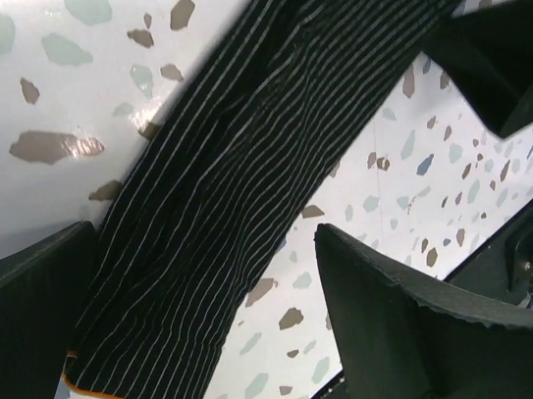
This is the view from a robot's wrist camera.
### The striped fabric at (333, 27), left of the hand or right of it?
right

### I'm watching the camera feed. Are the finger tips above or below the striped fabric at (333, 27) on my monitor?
below

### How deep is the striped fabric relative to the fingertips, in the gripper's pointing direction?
9.1cm

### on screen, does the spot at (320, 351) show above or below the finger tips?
below

